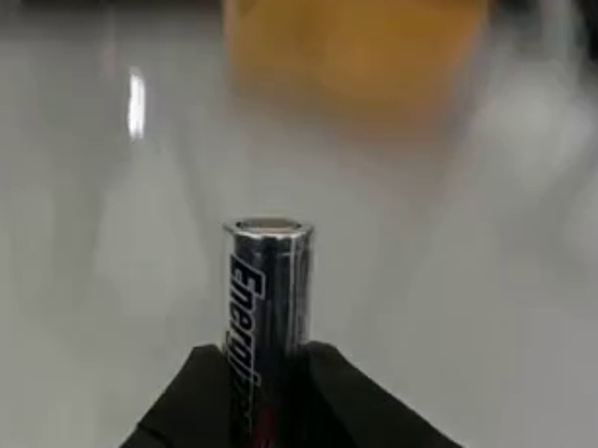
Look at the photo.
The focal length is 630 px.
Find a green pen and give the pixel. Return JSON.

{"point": null}

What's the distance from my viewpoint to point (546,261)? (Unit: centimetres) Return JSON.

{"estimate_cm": 30.1}

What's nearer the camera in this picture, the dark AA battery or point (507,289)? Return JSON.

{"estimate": "dark AA battery"}

